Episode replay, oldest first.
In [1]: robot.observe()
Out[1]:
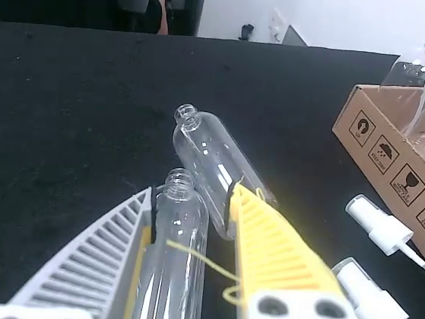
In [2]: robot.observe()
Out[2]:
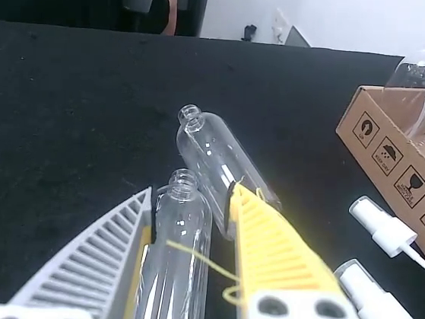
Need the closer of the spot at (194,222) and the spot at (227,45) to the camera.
the spot at (194,222)
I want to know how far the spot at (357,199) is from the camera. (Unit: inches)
11.2 inches
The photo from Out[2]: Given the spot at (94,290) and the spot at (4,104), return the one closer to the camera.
the spot at (94,290)
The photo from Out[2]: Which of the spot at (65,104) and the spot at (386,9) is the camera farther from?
the spot at (386,9)
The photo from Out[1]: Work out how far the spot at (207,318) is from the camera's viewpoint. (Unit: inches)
7.6 inches
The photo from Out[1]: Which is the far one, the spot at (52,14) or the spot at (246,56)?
the spot at (52,14)
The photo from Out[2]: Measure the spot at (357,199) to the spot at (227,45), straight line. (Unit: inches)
9.4 inches
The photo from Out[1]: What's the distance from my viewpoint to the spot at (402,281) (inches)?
9.4 inches
